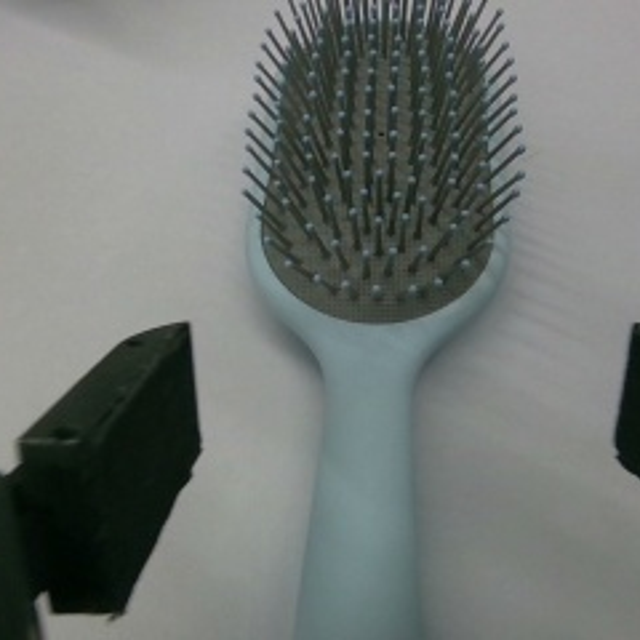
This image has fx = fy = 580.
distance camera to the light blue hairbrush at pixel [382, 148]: 15.6 centimetres
